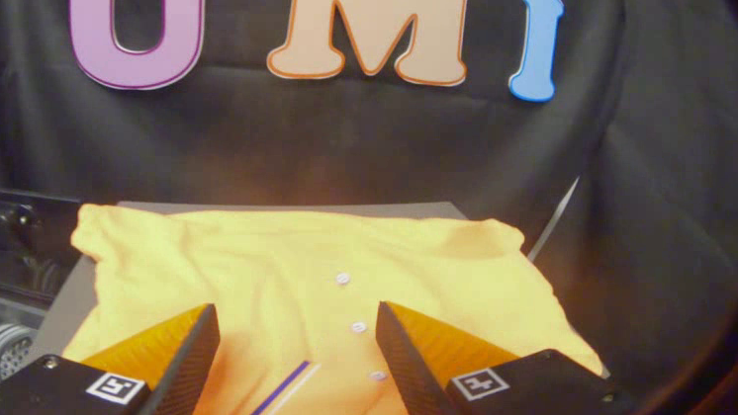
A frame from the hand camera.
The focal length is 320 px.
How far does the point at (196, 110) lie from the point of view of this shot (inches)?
17.3 inches.

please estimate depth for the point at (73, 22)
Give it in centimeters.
27.3 centimeters.

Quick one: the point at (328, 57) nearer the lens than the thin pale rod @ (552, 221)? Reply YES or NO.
YES.

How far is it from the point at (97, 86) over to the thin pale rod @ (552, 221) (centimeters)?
115.9 centimeters.

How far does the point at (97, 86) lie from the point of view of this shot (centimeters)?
36.3 centimeters.

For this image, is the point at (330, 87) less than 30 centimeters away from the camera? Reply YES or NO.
NO.

